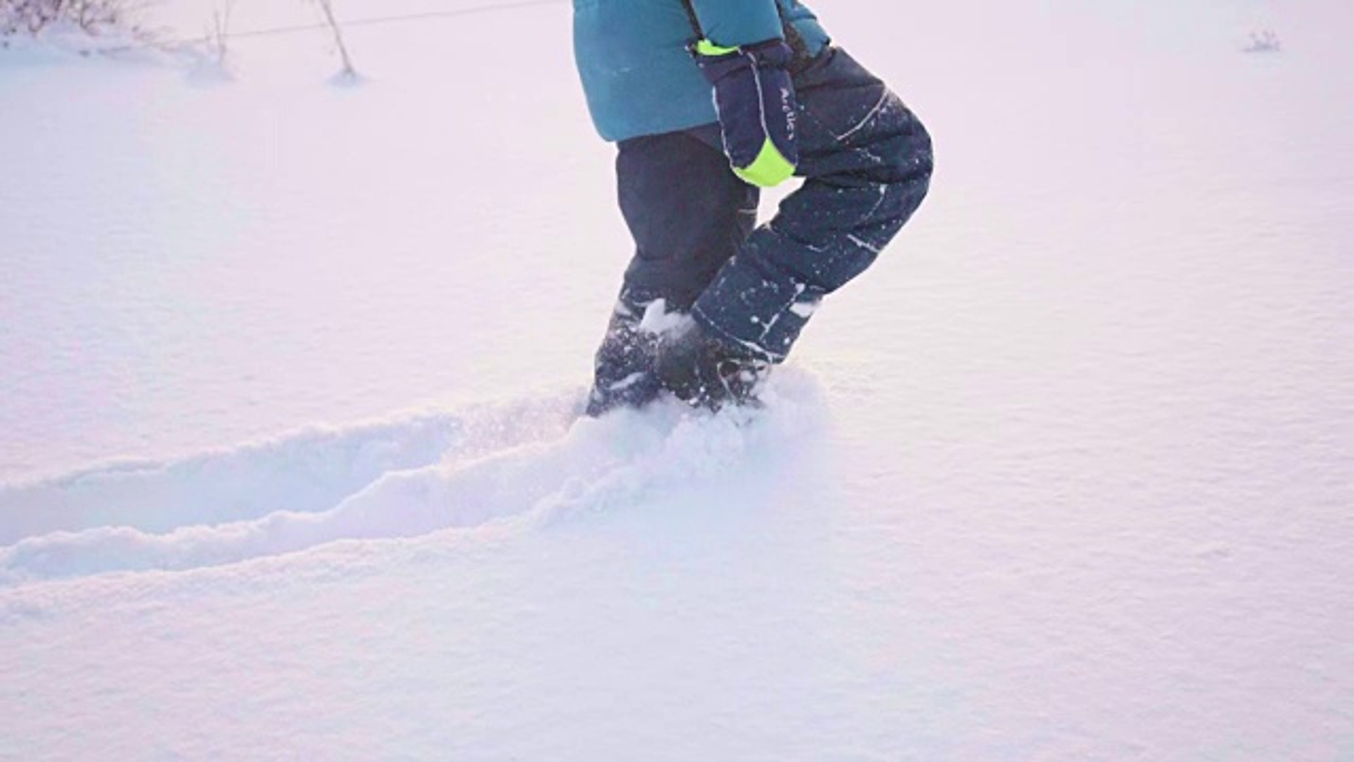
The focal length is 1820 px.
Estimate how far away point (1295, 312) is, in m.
3.10
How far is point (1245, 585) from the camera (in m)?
2.36
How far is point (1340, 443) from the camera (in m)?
2.66
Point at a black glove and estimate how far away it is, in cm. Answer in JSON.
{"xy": [754, 106], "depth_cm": 255.5}
